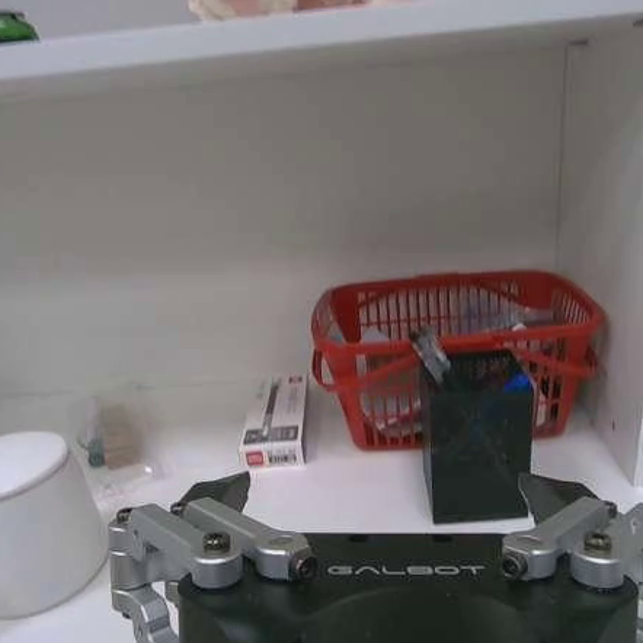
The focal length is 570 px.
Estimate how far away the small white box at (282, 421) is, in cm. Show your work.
Actual size ≈ 5.9 cm
Edge pixels: (245, 421), (305, 422)
Size in pixels = sqrt((305 - 245)^2 + (422 - 421)^2) = 60 px
Distance = focal length * actual size / size in pixels = 570 * 5.9 / 60 = 56.0 cm
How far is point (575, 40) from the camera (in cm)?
45.3
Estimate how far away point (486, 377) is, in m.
0.45
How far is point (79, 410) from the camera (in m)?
0.63
